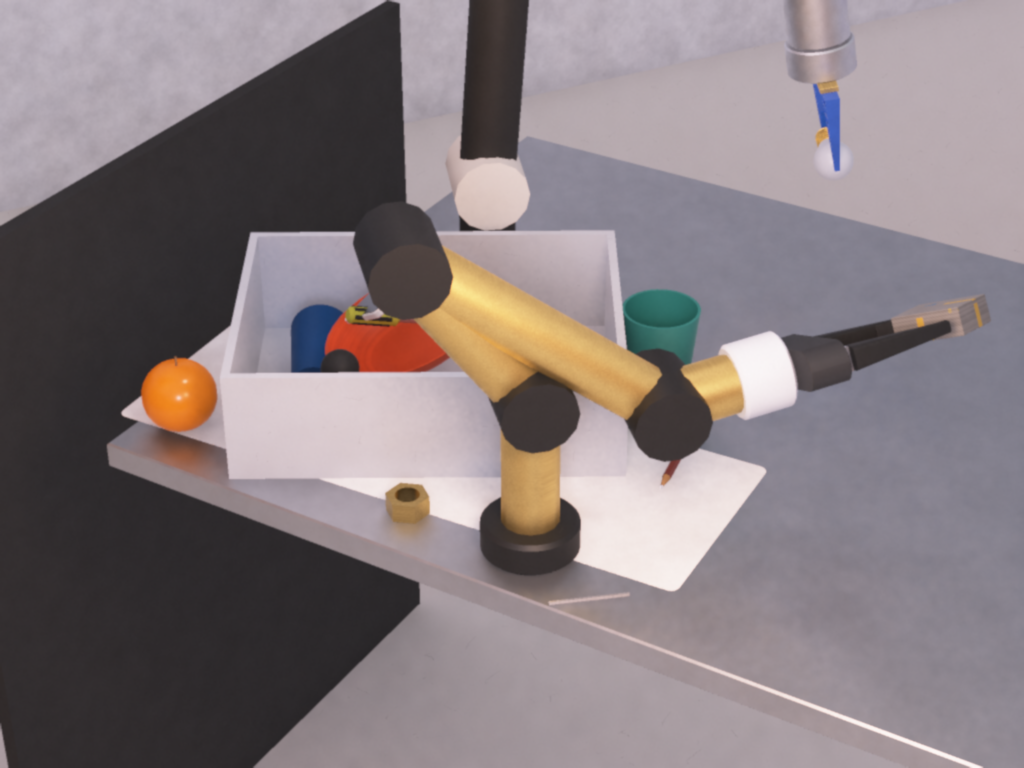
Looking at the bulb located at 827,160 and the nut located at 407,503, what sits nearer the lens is the nut.
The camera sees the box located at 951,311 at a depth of 1.90 metres.
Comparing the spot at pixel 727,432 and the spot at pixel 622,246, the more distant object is the spot at pixel 622,246.
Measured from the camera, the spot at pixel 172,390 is 2.10 metres away.
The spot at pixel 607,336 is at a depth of 2.25 metres.
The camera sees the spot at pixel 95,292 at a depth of 2.37 metres.
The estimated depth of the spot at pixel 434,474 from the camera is 2.07 metres.
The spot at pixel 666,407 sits 1.84 metres from the camera.
